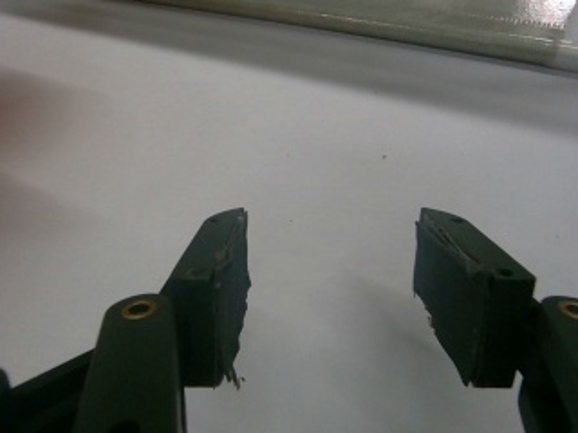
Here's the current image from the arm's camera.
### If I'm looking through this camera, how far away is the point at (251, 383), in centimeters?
approx. 12.0 centimeters

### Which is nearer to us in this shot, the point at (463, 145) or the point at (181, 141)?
the point at (463, 145)

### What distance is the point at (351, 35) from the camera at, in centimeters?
approx. 21.2 centimeters

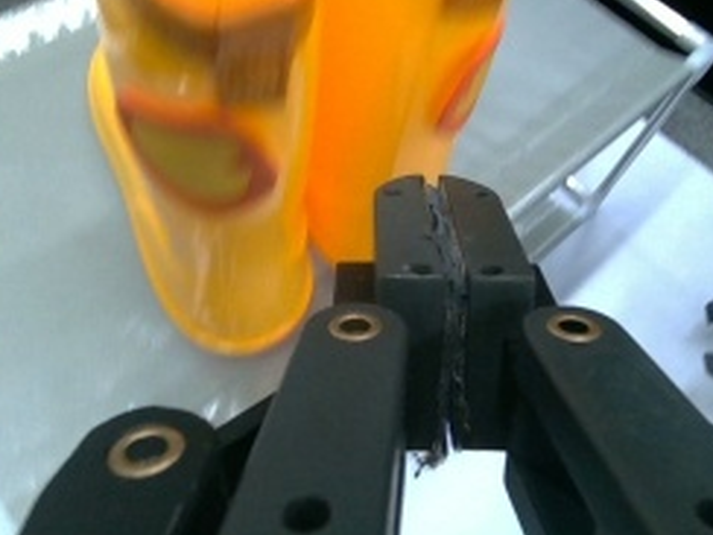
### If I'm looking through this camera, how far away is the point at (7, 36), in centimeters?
approx. 35.2 centimeters

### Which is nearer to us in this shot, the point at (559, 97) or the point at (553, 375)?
the point at (553, 375)

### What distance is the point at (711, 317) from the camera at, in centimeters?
approx. 49.2 centimeters

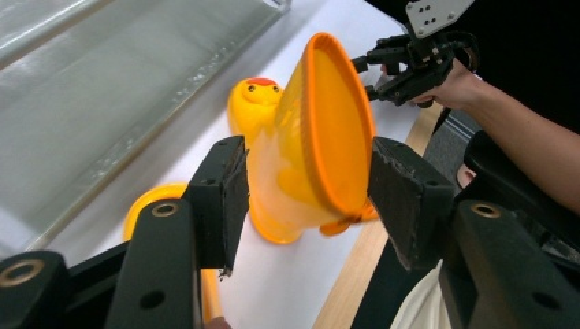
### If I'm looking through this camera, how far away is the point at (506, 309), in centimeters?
approx. 4.9 centimeters

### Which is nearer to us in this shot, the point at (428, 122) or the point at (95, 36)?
the point at (95, 36)

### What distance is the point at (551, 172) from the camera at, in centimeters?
approx. 42.1 centimeters

